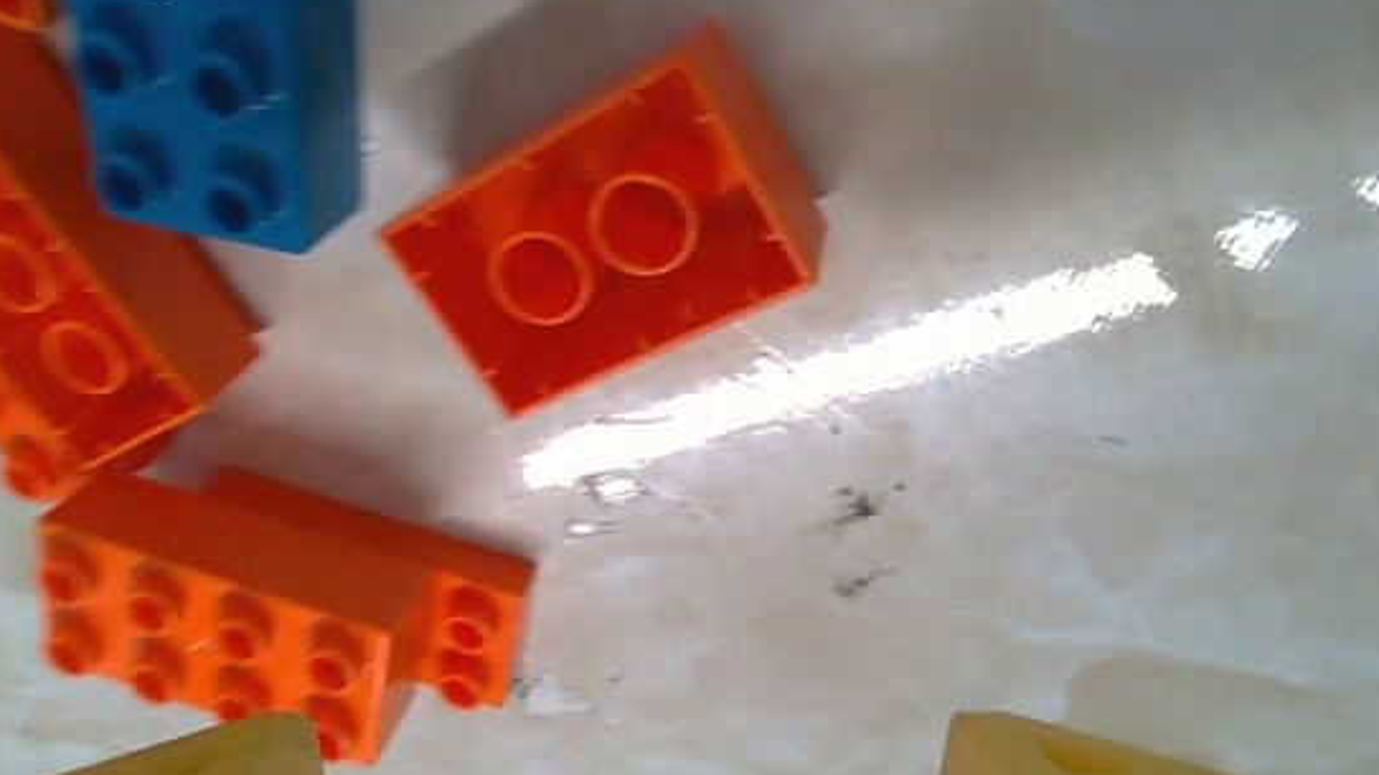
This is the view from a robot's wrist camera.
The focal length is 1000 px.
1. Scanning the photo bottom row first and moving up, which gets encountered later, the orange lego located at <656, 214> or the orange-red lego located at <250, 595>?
the orange lego
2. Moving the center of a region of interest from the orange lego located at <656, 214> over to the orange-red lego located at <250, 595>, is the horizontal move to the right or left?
left
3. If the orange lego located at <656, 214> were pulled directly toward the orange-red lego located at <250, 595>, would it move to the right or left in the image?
left
